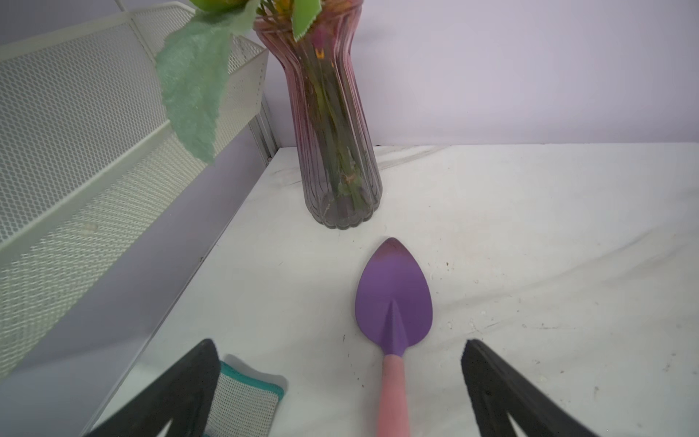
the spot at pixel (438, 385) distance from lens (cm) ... 19.4
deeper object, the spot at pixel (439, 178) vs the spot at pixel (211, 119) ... spot at pixel (439, 178)
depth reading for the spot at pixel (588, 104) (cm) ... 35.0
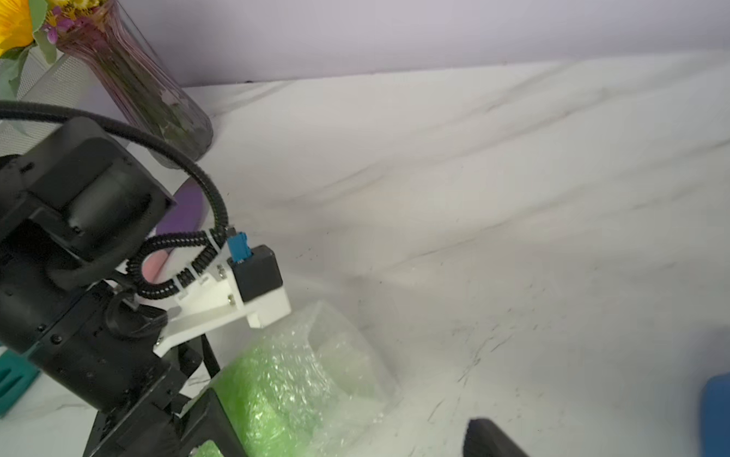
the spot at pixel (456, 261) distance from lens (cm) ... 35.3
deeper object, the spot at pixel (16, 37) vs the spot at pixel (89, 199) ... spot at pixel (16, 37)
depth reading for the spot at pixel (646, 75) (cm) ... 40.9
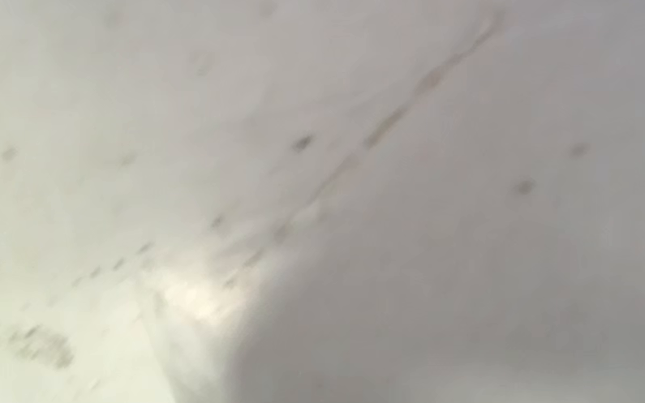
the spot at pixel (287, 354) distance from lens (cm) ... 9.8
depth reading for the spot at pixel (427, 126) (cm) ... 7.8
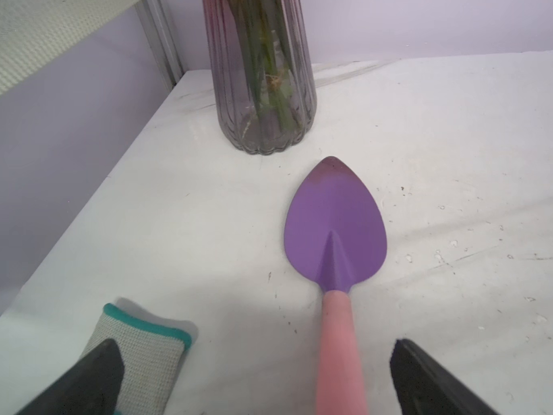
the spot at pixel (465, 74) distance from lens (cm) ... 33.6
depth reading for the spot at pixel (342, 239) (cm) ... 19.9
